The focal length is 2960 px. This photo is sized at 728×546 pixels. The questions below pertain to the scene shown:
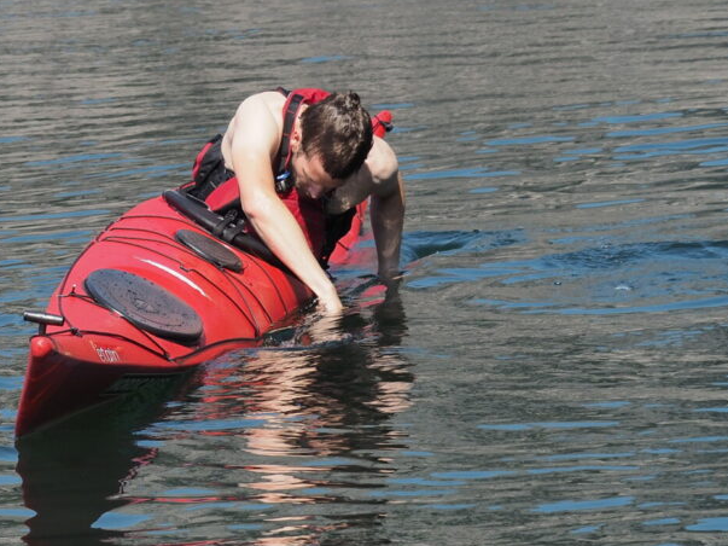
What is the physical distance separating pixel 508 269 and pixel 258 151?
3.11 meters

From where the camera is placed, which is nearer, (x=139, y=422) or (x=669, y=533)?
(x=669, y=533)

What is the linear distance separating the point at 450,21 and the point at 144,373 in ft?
90.8

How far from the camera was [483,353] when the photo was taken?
1493cm

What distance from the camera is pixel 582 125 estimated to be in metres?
27.2

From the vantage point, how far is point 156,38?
42.1 metres

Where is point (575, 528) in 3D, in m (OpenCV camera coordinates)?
(0.74, 0.90, 10.43)

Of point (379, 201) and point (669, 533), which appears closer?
point (669, 533)

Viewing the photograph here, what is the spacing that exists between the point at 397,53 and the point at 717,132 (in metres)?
12.1

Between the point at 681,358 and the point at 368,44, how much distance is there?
25.1 meters

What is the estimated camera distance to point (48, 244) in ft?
67.8

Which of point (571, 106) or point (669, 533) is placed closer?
point (669, 533)

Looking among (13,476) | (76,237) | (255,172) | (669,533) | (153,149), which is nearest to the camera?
(669,533)

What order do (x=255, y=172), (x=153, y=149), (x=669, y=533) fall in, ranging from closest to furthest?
(x=669, y=533), (x=255, y=172), (x=153, y=149)

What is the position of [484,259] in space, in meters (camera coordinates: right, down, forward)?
(0.77, -0.09, 18.99)

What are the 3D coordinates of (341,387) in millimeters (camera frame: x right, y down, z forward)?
(-113, 560, 14534)

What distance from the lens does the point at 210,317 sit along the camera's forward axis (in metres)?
15.3

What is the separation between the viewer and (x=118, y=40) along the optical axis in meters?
41.9

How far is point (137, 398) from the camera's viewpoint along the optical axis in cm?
1437

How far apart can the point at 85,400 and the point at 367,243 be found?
650 centimetres

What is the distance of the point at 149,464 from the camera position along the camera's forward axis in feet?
41.3

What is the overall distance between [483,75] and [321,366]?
18.0 metres

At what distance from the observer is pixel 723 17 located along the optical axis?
3863 centimetres
